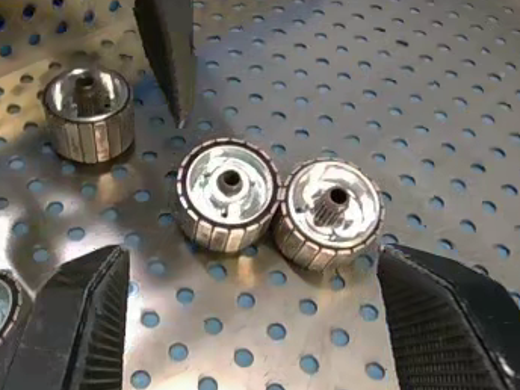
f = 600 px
1. Exchanging the faceted silver roller at (227, 185) with the metal roller at (331, 207), does the metal roller at (331, 207) travel toward the image's right or left side? Return JSON.
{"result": "left"}
2. To separate the metal roller at (331, 207) from the faceted silver roller at (227, 185) by inserting the gripper between them, on which side of the faceted silver roller at (227, 185) does it enter in the image, left or right? Return JSON.
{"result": "right"}
